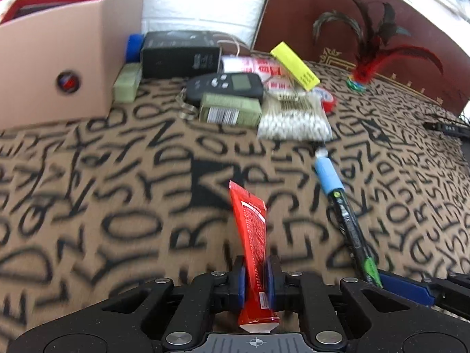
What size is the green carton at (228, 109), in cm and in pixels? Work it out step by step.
True size: about 6.3 cm
Edge pixels: (199, 106), (261, 114)
Apparent size = sqrt((261 - 199)^2 + (114 - 106)^2) = 63 px
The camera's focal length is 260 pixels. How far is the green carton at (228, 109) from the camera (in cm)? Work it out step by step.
Distance from the camera = focal length * true size / apparent size = 260 * 6.3 / 63 = 26.0 cm
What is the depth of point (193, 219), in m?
0.175
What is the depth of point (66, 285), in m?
0.119
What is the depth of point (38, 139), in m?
0.176
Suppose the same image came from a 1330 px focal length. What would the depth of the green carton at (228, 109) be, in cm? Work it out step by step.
Distance from the camera = focal length * true size / apparent size = 1330 * 6.3 / 63 = 133.0 cm
